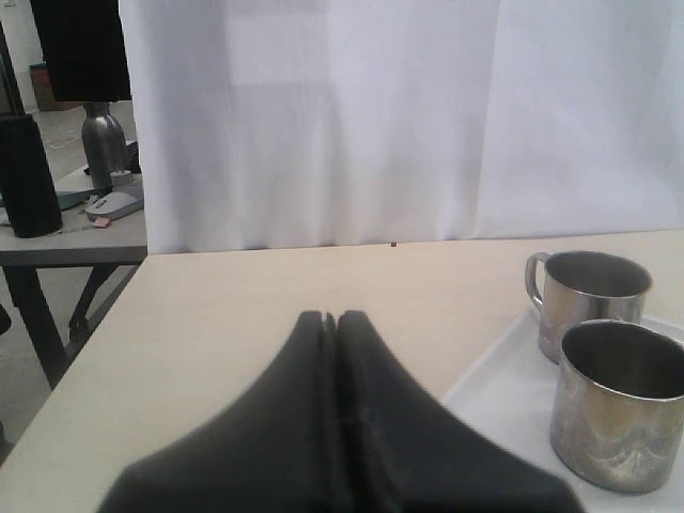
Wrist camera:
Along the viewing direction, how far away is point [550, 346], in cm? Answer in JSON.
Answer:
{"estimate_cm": 46}
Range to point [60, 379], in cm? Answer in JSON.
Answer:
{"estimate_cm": 46}
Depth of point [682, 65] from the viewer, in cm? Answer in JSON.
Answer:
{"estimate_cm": 62}
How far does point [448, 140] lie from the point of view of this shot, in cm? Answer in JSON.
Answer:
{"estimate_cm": 65}
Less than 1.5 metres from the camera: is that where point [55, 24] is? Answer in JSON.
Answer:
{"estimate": true}
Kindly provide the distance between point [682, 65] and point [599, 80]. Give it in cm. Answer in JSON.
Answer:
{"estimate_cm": 10}
